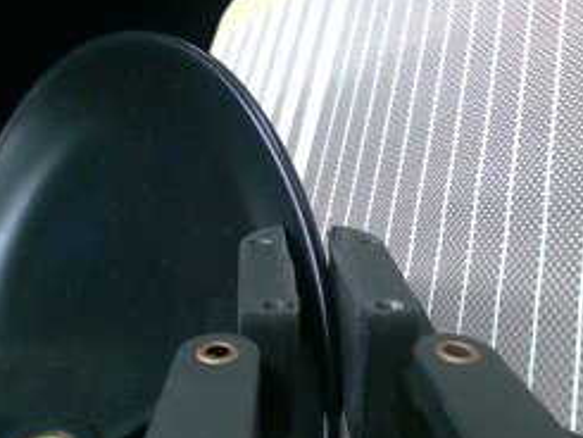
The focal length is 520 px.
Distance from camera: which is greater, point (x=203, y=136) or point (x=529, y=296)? Point (x=529, y=296)
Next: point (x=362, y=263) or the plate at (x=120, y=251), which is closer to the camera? Point (x=362, y=263)
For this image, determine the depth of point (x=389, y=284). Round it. Roughly 3 inches
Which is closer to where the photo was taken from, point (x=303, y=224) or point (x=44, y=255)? Point (x=303, y=224)
